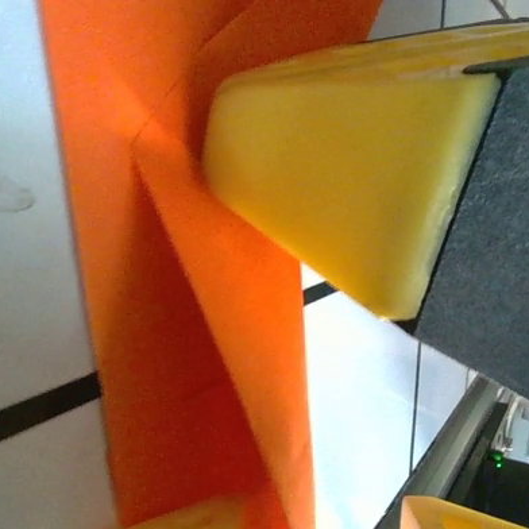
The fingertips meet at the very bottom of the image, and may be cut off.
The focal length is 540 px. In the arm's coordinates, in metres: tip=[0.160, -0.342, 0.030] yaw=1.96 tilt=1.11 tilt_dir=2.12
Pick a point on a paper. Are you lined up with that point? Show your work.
Paper: pixel (197, 378)
Where the gripper would land if lowered straight down: (255, 498)
Error right in the image ≈ -0.005 m
Error up in the image ≈ 0.025 m
Image right, in the arm's axes = (cos(yaw), sin(yaw)) = (cos(1.96), sin(1.96)) = (-0.379, 0.925)
Image up, in the arm's axes = (-sin(yaw), cos(yaw)) = (-0.925, -0.379)
Move = error right · image right + error up · image up = -0.005 · (-0.379, 0.925) + 0.025 · (-0.925, -0.379) = (-0.021, -0.014) m
Target = tip + move = (0.160, -0.342) + (-0.021, -0.014) = (0.139, -0.356) m
Length of the move = √((-0.021)² + (-0.014)²) = 0.025 m
Lined up (within 0.02 m)? 0.025 ≥ 0.02, so no
